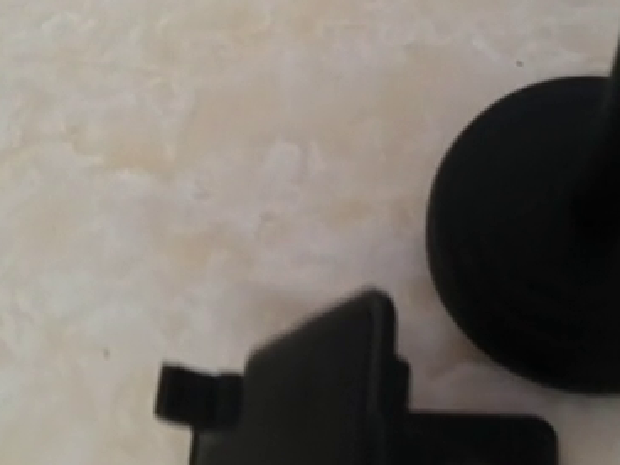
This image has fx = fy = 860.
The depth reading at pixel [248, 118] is 0.324 metres.
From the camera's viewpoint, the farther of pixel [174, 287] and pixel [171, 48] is pixel [171, 48].
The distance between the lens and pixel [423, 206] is 0.297 metres.
